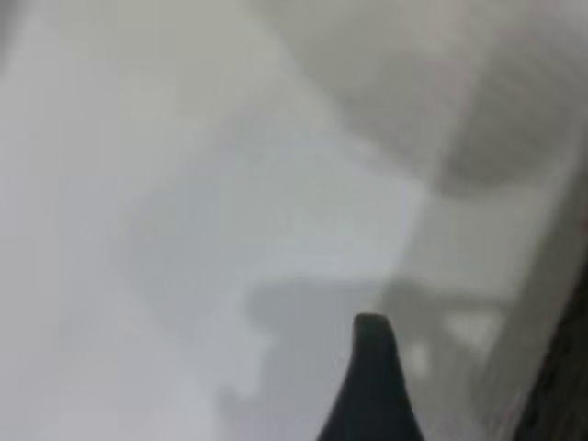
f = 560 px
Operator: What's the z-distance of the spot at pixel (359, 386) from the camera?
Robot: 9.5 centimeters from the camera.
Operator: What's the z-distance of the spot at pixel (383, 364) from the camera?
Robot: 10.3 centimeters from the camera.
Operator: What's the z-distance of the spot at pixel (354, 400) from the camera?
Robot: 9.2 centimeters from the camera.
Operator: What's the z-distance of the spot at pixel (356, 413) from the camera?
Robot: 8.8 centimeters from the camera.
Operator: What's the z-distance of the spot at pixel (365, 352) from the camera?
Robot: 10.7 centimeters from the camera.
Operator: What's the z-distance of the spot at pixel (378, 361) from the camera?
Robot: 10.4 centimeters from the camera.
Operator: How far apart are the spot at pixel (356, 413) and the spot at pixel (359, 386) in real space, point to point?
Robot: It's about 0.8 centimeters.
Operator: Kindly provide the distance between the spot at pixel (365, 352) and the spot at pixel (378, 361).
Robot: Somewhere around 0.4 centimeters.
